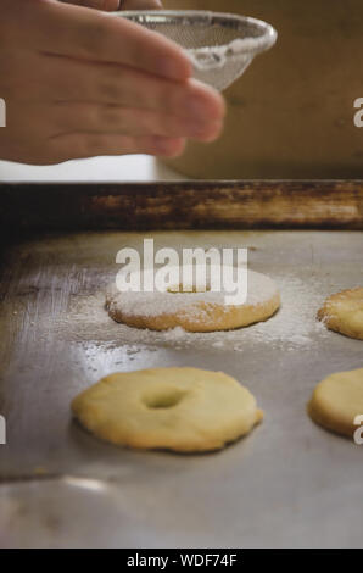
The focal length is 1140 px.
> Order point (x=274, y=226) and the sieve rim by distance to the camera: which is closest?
The sieve rim.
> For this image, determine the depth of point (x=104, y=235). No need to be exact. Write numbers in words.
Sixty-six centimetres.
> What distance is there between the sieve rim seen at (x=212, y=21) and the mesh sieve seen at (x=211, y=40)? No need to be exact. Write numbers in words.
One centimetre.
